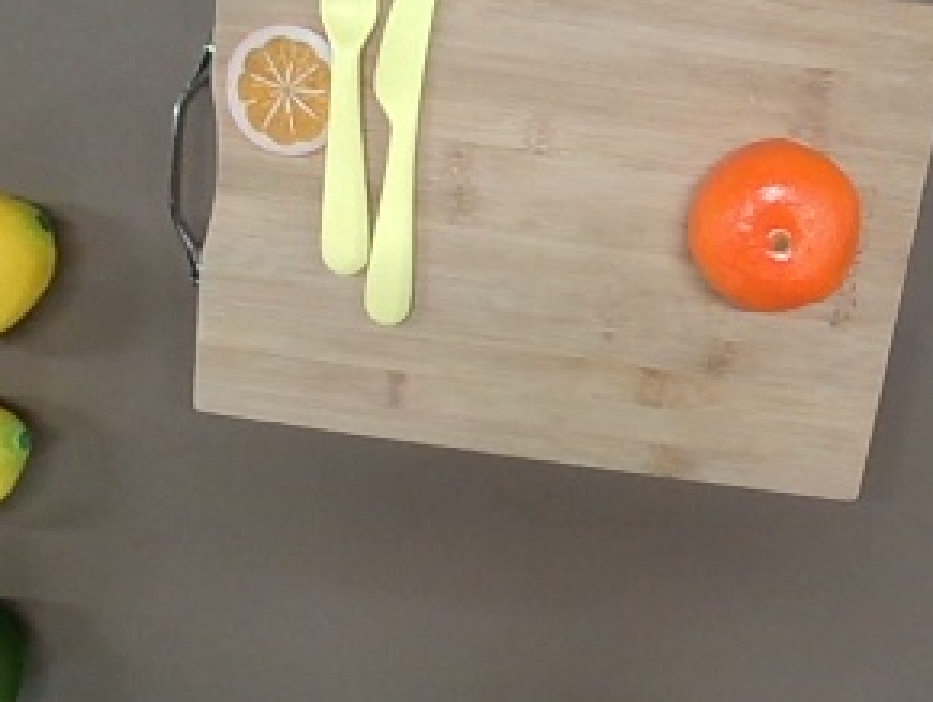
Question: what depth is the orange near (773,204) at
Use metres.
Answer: about 0.52 metres

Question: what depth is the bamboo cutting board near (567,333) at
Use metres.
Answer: about 0.59 metres

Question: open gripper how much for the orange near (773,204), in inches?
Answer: about 3 inches

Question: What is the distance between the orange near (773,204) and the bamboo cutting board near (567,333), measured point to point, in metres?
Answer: about 0.12 metres

